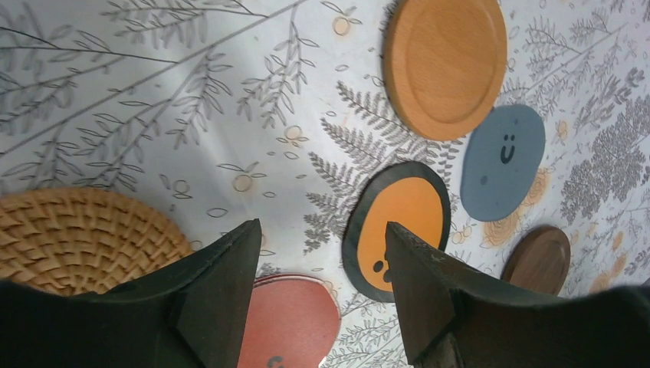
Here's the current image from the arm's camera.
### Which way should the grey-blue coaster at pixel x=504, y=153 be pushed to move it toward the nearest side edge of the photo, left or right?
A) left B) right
B) right

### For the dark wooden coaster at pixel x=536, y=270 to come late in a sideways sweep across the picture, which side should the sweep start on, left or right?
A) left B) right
A) left

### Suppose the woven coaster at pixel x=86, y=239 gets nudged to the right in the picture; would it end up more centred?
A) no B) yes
B) yes

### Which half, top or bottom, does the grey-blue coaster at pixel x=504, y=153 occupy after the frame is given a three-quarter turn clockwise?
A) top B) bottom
A) top

